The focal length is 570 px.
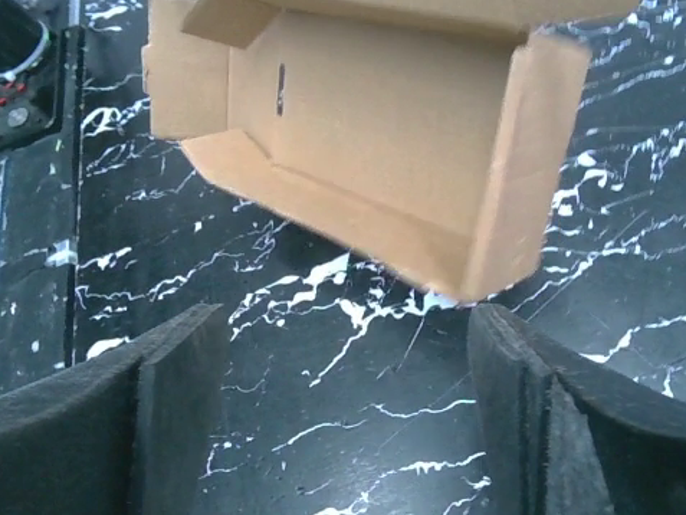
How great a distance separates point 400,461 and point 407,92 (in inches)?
7.02

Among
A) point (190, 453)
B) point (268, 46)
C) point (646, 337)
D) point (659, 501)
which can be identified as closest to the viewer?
point (659, 501)

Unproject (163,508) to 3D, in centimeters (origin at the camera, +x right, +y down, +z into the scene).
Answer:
(-3.4, 4.7, 10.8)

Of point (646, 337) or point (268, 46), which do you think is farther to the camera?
point (268, 46)

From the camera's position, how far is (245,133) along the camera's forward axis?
0.364m

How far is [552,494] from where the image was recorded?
8.9 cm

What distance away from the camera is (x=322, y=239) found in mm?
349

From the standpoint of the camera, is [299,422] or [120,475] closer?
[120,475]

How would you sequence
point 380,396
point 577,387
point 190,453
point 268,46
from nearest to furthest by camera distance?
point 577,387, point 190,453, point 380,396, point 268,46

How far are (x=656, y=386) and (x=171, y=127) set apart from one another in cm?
30.8

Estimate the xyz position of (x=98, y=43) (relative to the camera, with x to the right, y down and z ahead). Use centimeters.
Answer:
(-21.7, -19.0, 51.0)

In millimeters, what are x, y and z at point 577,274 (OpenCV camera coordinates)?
(123, 9, 289)

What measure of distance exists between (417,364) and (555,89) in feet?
0.535

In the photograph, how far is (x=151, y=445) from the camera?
10.3 centimetres

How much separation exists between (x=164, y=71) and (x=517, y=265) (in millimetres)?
244

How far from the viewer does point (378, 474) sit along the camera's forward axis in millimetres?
282

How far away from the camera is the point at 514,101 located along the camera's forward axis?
0.173m

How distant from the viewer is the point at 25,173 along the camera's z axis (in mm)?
473

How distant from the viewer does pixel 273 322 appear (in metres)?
0.337

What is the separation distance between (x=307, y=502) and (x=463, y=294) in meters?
0.150

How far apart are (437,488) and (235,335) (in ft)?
0.478

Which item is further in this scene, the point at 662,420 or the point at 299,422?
the point at 299,422

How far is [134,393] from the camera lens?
0.333ft
